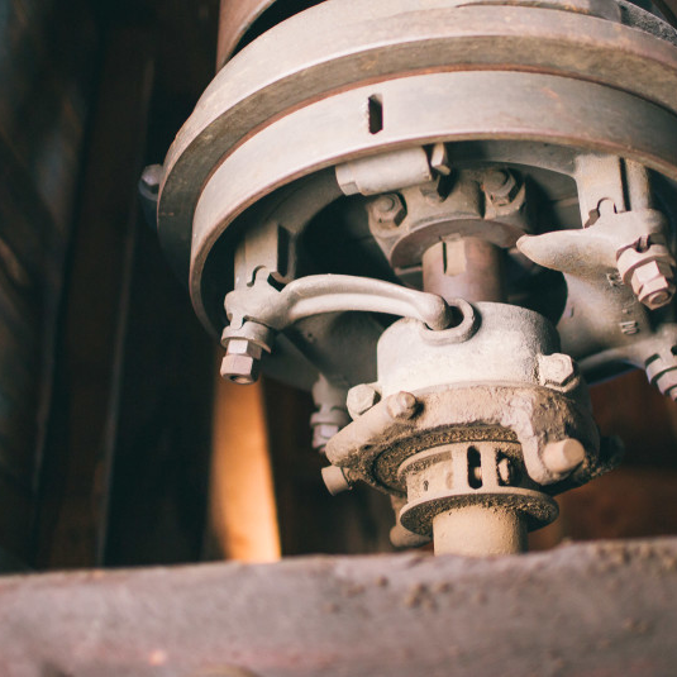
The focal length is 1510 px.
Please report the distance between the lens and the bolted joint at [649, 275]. 1.17 meters
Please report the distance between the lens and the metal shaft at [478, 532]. 1.17 meters
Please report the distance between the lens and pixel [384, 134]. 1.16 meters
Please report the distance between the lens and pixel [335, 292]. 1.25 meters
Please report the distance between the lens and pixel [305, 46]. 1.19 meters
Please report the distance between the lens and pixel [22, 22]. 1.54 meters
